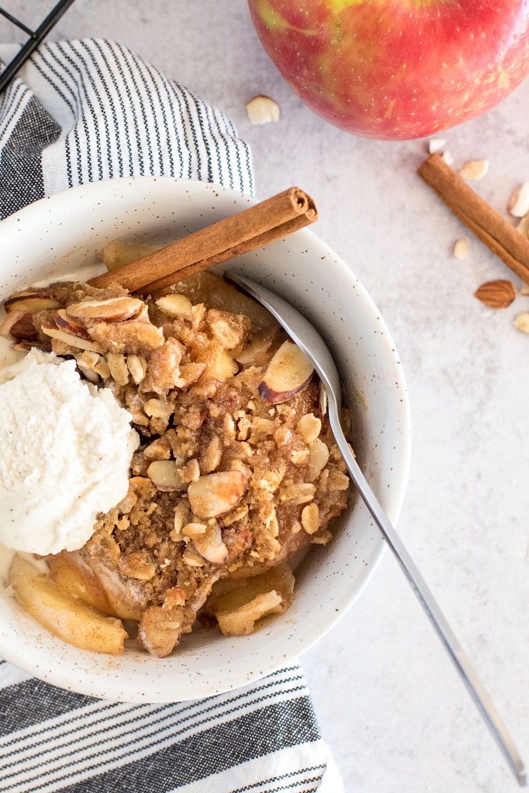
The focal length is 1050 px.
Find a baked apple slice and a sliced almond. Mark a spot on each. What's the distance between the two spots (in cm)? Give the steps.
Baked apple slice: at (64, 611), depth ≈ 32.0 cm
Sliced almond: at (105, 309), depth ≈ 30.7 cm
Gap in the image plane ≈ 9.2 cm
Depth gap = 32.0 - 30.7 = 1.3 cm
Total distance = √(gap in the image plane² + depth gap²) = √(9.2² + 1.3²) = 9.3 cm
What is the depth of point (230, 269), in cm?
34.2
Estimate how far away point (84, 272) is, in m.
0.339
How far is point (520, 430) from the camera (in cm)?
39.8
